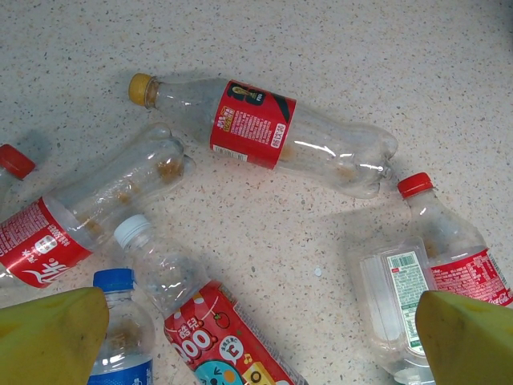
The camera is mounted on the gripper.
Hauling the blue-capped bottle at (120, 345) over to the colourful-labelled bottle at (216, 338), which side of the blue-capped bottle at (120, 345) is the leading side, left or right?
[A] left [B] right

[B]

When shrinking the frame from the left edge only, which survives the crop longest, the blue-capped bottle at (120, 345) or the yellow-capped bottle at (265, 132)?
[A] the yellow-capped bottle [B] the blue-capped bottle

[A]

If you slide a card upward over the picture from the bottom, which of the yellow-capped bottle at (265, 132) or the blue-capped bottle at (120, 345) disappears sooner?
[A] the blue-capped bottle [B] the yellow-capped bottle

[A]

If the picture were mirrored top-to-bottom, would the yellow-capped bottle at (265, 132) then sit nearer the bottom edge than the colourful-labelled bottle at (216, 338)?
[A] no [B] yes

[B]

